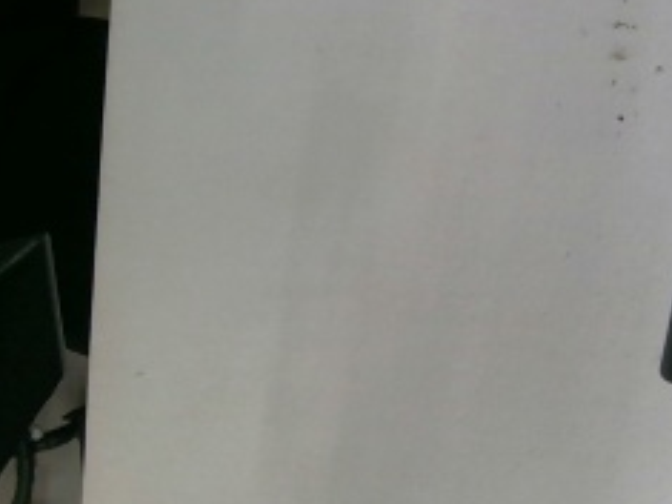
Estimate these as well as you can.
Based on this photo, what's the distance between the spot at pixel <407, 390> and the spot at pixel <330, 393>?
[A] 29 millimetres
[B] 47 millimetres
[A]
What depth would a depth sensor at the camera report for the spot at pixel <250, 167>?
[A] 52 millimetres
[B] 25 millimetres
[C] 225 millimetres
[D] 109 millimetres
[C]
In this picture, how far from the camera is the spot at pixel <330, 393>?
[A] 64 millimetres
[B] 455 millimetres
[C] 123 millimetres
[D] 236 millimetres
[D]
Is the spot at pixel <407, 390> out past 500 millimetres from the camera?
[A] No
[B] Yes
[A]
